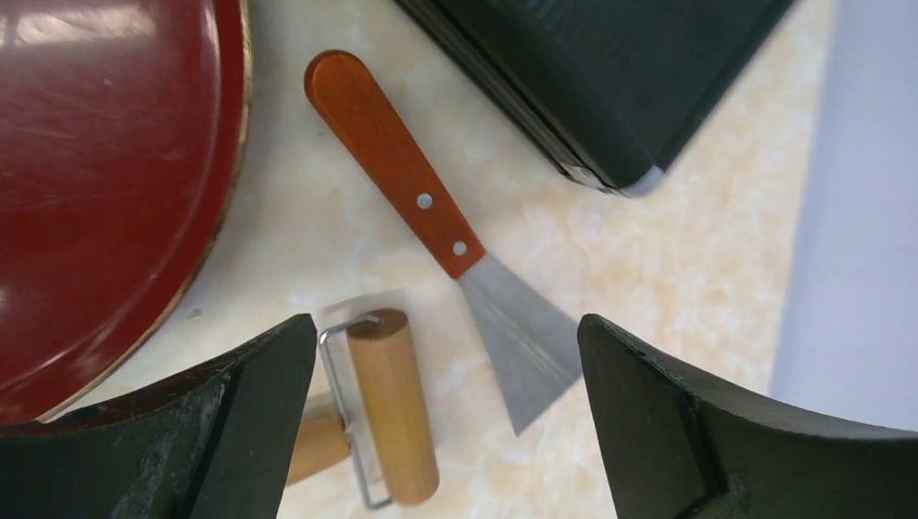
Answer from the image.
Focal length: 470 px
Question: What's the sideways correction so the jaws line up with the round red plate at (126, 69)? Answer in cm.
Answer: 11.3 left

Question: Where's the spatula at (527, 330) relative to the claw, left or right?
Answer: right

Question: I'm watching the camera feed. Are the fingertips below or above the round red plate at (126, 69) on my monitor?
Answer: below

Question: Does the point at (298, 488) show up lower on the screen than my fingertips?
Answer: yes

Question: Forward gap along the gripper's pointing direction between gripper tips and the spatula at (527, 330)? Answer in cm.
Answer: 6.7

